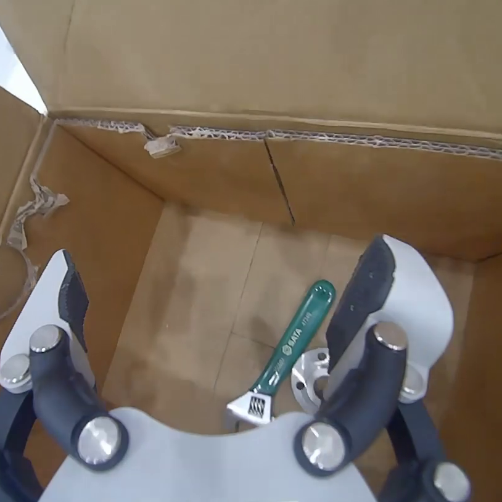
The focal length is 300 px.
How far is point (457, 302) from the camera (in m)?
0.215
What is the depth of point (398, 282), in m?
0.082
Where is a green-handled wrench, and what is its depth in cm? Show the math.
Pixel: (252, 408)
Endpoints: (242, 421), (335, 291)
Span in the image = √((335 − 242)² + (421 − 291)²) = 160 px
True span ≈ 13.4 cm
Depth = focal length × true span ÷ span in the image = 300 × 13.4 ÷ 160 = 25.1 cm
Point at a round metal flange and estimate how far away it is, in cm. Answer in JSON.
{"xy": [310, 370], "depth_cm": 23.2}
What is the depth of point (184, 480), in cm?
5.3
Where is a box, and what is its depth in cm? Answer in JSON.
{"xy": [340, 87], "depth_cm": 10.1}
